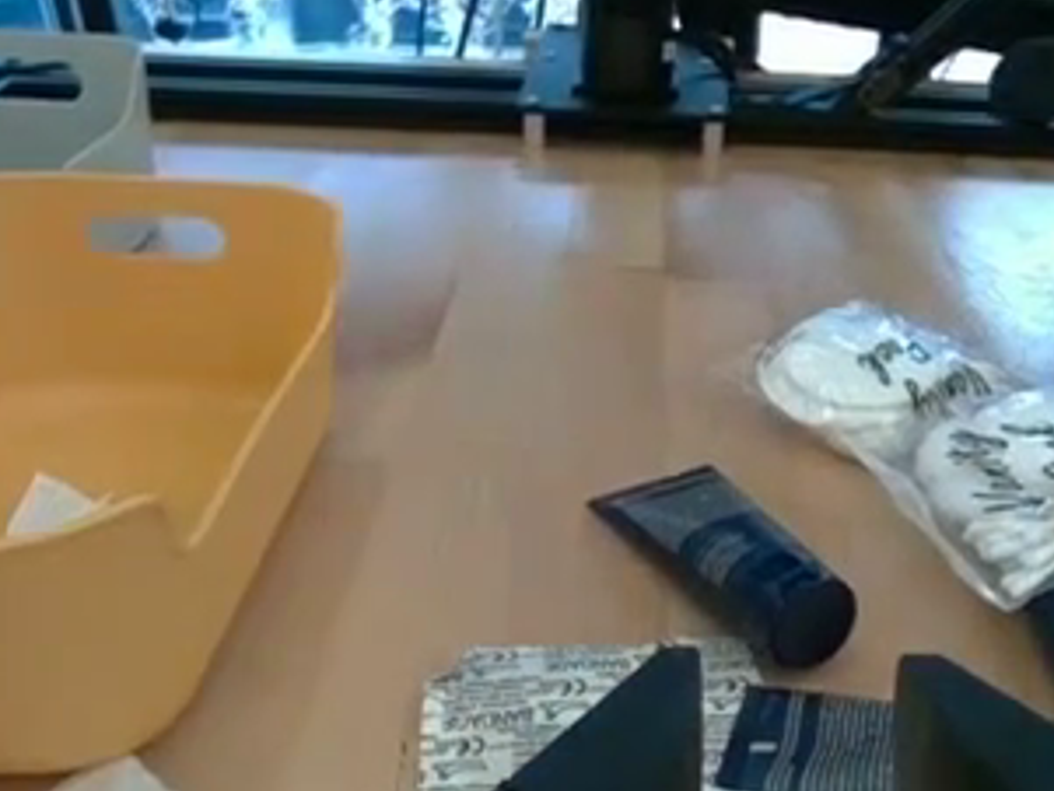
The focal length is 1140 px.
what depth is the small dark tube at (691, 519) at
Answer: 13.5 inches
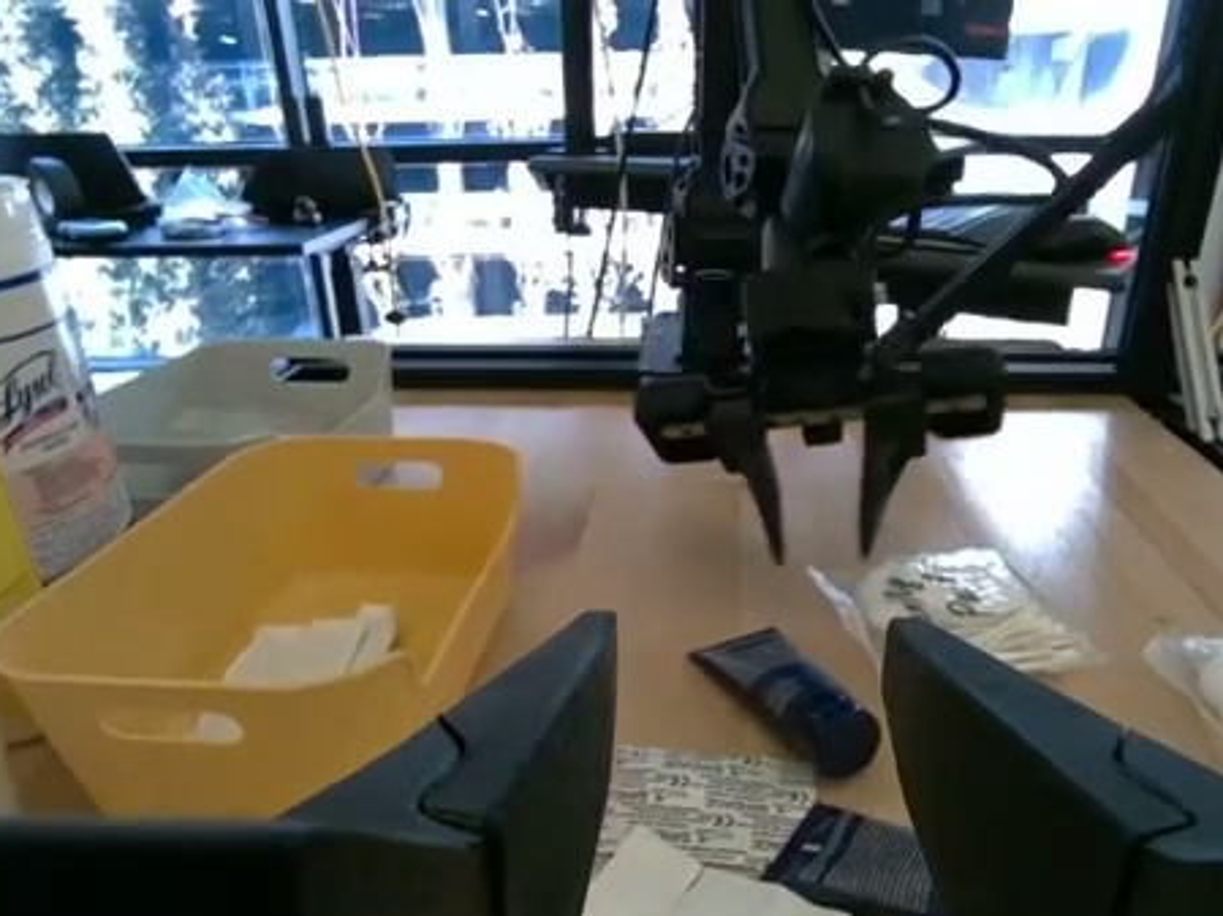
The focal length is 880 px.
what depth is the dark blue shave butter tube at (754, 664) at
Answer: 14.9 inches
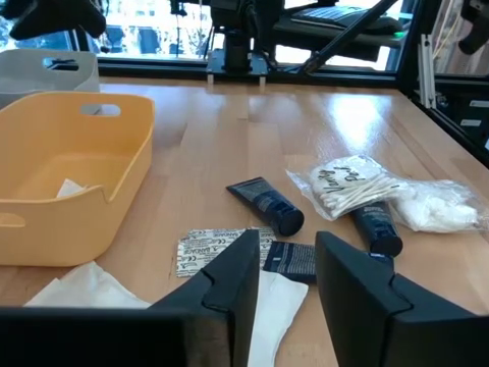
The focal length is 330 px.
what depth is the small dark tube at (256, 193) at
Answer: 13.4 inches
